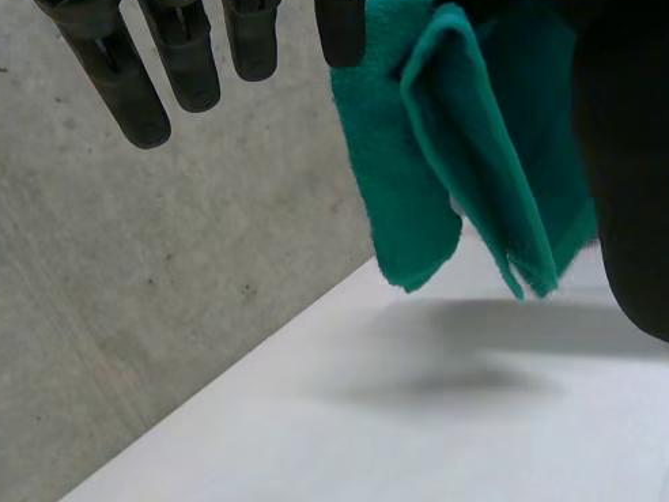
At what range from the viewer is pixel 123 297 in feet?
2.108

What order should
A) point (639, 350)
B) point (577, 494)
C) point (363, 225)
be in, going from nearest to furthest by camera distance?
point (577, 494), point (639, 350), point (363, 225)

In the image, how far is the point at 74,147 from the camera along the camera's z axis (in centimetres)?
62.0

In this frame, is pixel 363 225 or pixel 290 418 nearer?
pixel 290 418

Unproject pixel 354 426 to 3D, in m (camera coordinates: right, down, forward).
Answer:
(0.017, 0.152, 0.458)

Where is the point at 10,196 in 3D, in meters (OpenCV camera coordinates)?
(-0.342, -0.057, 0.576)

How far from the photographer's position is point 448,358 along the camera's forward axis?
1.614 feet

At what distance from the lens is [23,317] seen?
575mm

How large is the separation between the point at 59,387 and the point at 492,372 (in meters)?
0.463

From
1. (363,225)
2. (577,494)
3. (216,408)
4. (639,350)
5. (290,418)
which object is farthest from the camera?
(363,225)

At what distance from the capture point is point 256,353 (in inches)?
28.71

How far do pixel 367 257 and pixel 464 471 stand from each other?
56.2 centimetres

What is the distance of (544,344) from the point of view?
44.6 cm

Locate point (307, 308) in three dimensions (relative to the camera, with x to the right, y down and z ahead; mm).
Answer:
(-40, 87, 811)

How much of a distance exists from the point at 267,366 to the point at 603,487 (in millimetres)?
440

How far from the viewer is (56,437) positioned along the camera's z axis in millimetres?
586

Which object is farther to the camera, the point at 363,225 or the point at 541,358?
the point at 363,225

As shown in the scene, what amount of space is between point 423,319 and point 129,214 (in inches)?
14.62

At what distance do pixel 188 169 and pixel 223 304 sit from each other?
0.183 m

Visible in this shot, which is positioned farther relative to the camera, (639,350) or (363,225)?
(363,225)

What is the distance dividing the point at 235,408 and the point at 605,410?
388 mm

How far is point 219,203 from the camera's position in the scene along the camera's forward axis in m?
0.732

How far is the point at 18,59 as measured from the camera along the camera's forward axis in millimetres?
592
